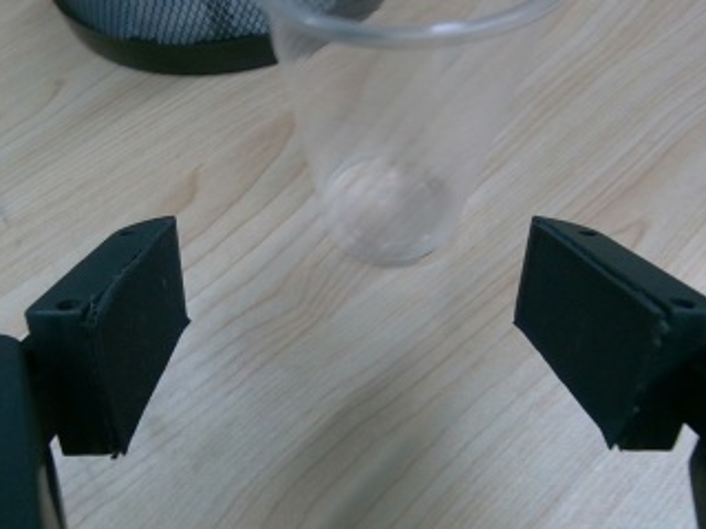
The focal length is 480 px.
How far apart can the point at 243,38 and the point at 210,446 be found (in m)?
0.167

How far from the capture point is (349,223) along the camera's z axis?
0.147 m

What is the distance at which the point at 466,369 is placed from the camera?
0.147 meters

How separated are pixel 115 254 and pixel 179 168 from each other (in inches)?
4.47

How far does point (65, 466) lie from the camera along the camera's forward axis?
5.26 inches

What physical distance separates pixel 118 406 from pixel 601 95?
8.28 inches

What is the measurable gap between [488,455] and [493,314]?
4.3 cm

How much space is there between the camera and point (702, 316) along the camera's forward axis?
2.87 inches

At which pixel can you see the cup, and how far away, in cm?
(393, 133), 10.2 cm

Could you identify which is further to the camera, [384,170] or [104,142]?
[104,142]

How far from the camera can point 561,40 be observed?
0.720 feet

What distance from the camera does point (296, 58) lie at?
0.092 m

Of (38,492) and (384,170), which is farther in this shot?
(384,170)

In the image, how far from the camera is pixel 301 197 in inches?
7.11

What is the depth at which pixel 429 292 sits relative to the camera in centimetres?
16.0

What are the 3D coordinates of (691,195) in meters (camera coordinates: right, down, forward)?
(0.121, -0.025, 0.177)

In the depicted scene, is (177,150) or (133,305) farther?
(177,150)

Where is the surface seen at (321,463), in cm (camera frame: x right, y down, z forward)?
(-0.9, 5.6, 13.4)
